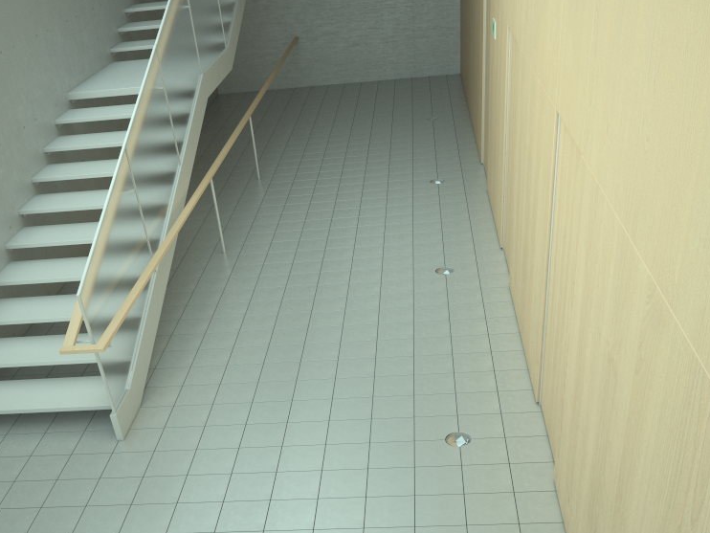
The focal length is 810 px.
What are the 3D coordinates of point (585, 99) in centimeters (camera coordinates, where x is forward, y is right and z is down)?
(441, 112, -78)

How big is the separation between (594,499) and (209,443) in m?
3.09

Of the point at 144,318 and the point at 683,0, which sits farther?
the point at 144,318

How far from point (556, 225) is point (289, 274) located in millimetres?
3956

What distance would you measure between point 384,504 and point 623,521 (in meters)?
2.09

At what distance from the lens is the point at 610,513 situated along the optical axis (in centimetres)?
355

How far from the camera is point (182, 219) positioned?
26.2 ft

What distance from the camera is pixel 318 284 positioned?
8552 millimetres

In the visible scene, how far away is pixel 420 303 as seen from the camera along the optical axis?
26.0 ft

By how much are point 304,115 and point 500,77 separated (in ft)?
22.6

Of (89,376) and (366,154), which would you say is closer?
(89,376)

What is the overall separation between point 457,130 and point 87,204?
266 inches

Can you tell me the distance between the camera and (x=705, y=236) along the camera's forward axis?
2.49 meters

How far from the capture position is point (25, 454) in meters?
6.04

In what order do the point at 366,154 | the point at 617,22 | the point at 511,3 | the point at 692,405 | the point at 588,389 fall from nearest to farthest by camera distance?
the point at 692,405, the point at 617,22, the point at 588,389, the point at 511,3, the point at 366,154

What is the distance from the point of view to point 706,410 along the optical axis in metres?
2.37

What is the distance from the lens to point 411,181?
11.4 m

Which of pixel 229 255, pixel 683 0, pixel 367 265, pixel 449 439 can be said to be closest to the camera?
pixel 683 0

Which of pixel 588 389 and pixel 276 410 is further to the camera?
pixel 276 410

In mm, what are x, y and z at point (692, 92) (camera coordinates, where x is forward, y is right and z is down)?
(2692, 1003, -490)

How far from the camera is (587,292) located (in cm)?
421

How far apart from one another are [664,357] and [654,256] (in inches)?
15.1

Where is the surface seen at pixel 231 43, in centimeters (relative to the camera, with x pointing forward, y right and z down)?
(1152, -157, -267)
